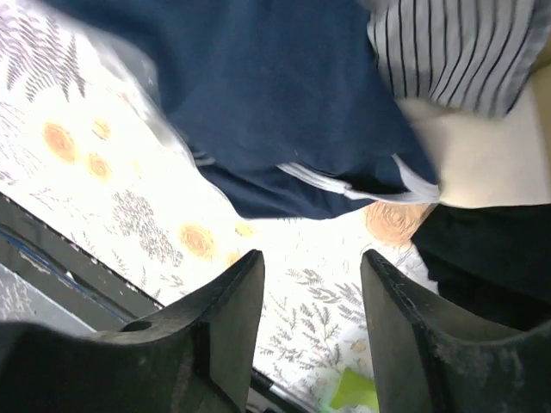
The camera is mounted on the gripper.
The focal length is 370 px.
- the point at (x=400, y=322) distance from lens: 8.1 cm
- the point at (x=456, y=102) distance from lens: 14.5 cm
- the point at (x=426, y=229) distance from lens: 20.5 cm
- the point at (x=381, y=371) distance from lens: 10.7 cm
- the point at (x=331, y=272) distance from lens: 27.7 cm
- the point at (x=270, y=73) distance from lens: 17.8 cm
